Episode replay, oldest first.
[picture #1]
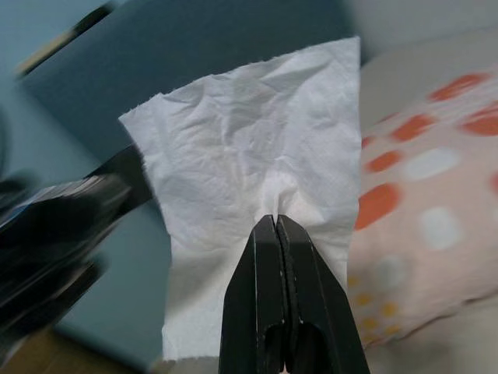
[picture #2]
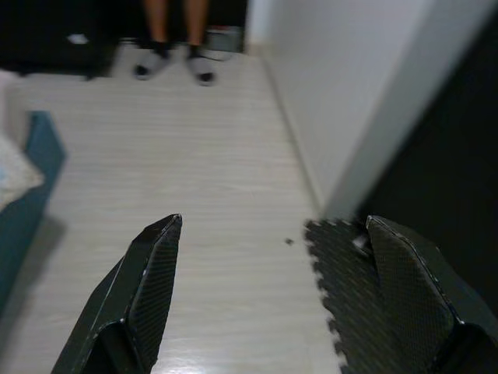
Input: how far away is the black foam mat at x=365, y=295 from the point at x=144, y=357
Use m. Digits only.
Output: 0.930
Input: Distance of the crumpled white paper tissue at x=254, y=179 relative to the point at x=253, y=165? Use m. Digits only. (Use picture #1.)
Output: 0.005
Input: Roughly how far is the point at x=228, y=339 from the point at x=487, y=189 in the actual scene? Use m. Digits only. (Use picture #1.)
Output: 0.351
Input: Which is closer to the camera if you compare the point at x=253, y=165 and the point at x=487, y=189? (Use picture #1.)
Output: point at x=253, y=165
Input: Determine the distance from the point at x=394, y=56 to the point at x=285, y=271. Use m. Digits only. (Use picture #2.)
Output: 0.626
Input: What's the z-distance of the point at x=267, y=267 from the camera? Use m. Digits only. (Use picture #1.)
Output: 0.079
